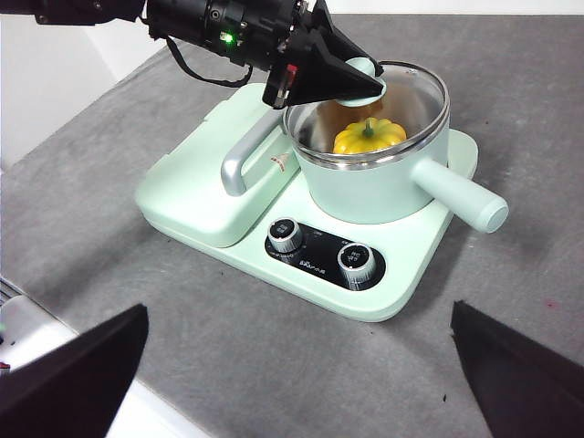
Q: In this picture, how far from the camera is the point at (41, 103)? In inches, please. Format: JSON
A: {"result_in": 55}
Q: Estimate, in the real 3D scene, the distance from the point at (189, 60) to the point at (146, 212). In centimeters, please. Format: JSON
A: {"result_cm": 55}
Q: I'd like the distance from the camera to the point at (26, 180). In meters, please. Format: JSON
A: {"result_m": 0.77}
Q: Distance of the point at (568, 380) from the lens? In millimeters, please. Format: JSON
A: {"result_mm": 78}
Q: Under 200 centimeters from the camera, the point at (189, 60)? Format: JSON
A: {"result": true}
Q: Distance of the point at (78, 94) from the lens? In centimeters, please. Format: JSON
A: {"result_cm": 150}
